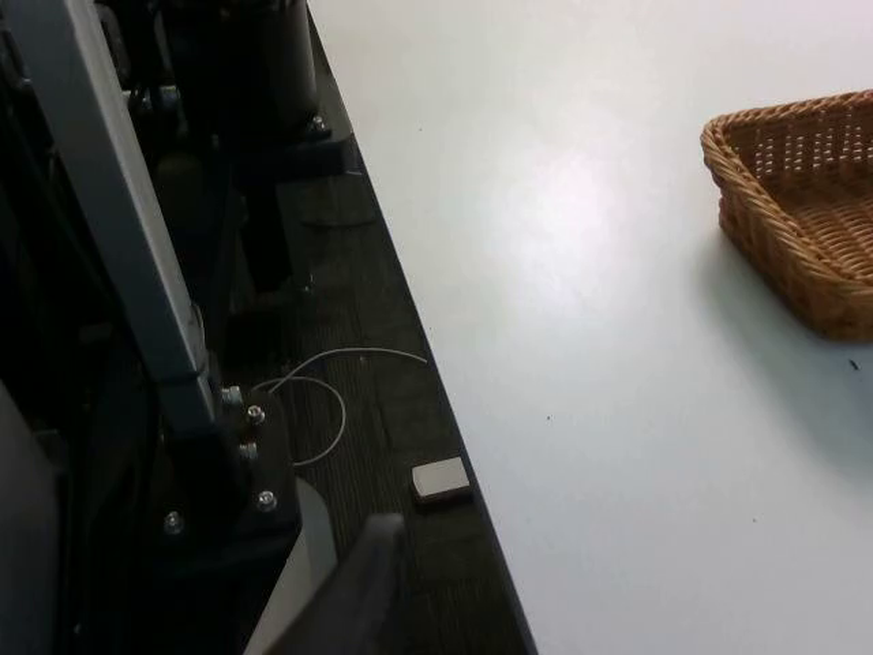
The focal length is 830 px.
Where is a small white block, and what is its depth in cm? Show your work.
Location: (439, 478)
Endpoints: (436, 462), (445, 503)
Size in pixels = sqrt((445 - 436)**2 + (503 - 462)**2) = 42 px
Physical size ~ 6.7 cm
Depth = focal length * physical size / size in pixels = 830 * 6.7 / 42 = 132.4 cm
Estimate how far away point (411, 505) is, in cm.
134.5
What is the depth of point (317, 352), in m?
1.578
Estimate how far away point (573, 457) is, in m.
0.474
